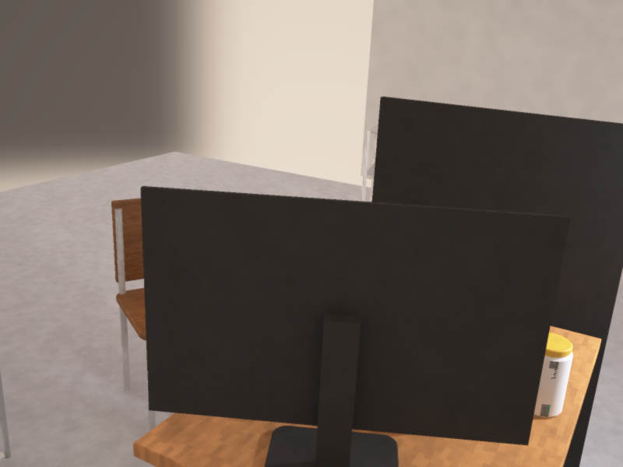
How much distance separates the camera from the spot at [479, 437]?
103.7 cm.
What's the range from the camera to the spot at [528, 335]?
97.4 cm.
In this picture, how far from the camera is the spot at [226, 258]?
97.6 cm.
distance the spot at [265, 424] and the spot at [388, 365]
30.0 cm.
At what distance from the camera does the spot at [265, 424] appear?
118.0 cm.
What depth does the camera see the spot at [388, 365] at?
101.0 cm.
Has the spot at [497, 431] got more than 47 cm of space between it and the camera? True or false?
True.
